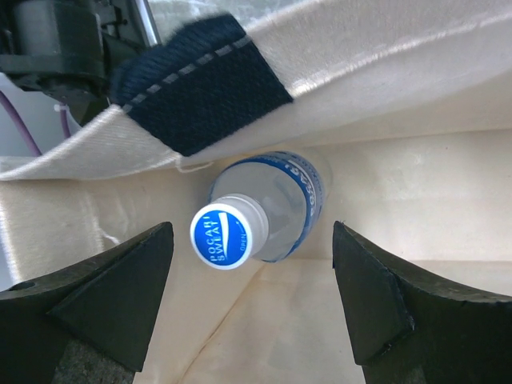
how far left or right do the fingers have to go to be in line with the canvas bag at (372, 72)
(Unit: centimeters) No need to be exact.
4 cm right
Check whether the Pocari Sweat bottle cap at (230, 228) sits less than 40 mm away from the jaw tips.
yes
